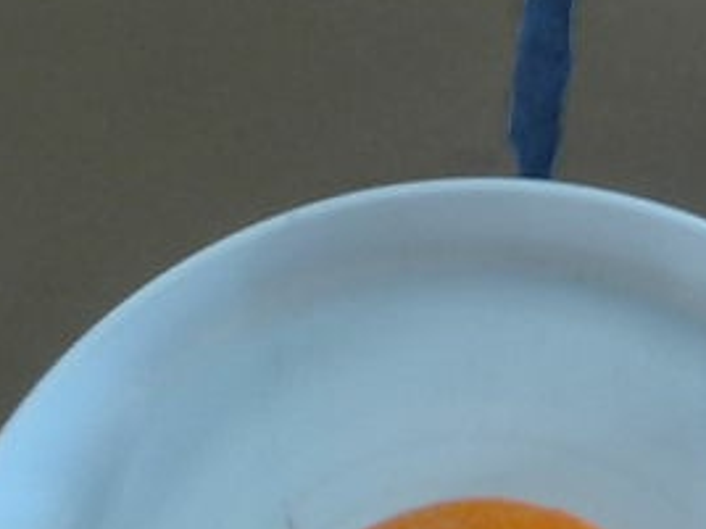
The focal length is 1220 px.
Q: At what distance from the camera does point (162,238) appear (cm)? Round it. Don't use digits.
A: twenty-two centimetres
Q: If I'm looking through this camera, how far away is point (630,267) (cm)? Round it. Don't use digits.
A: nineteen centimetres
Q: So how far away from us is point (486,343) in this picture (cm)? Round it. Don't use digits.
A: twenty centimetres
